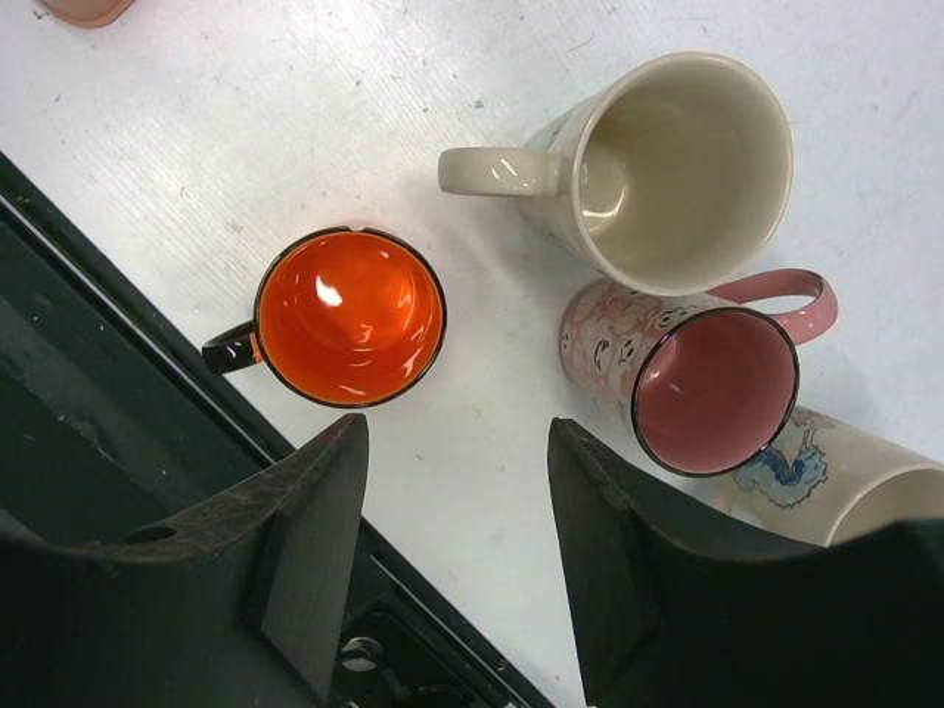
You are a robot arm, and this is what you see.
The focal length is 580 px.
Which way, left or right, should the cream mug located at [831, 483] be dragged across the image to reach the handle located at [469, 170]? Return JSON.
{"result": "left"}
If the handle were slid to the cream mug, which way would it move in the image, down or up? Return JSON.
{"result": "down"}
If the gripper moves 100 mm forward, will its fingertips overshoot the cream mug? Return JSON.
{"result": true}
